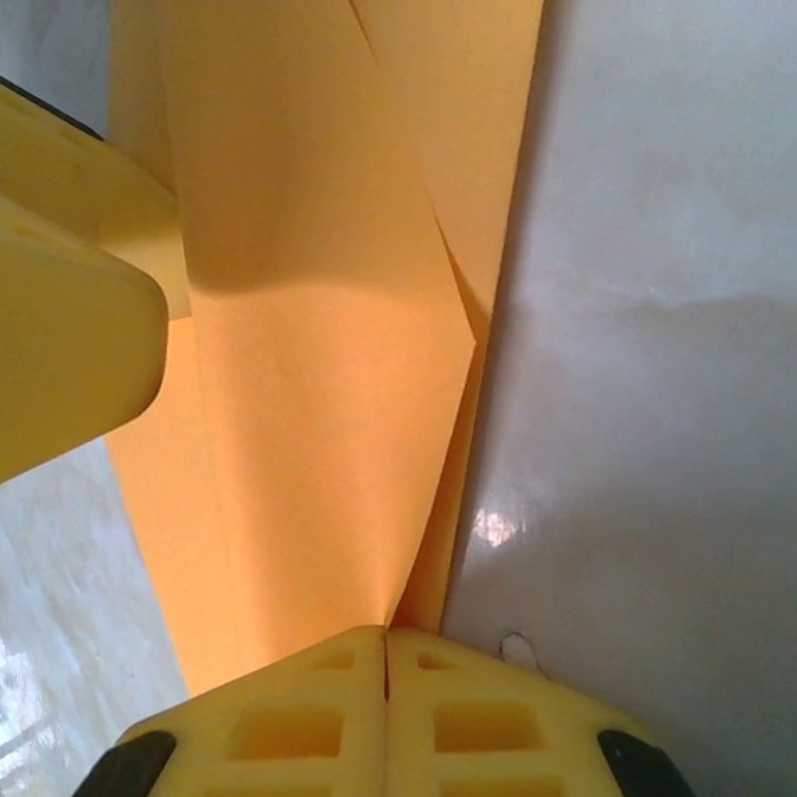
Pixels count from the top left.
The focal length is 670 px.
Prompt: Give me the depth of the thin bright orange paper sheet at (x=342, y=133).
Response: Roughly 85mm

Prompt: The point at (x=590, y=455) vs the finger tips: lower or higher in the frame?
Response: Higher

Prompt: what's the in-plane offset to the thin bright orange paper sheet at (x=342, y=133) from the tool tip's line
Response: 5mm to the left, then 68mm up

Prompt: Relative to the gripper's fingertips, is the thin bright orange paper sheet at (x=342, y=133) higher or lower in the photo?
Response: Higher

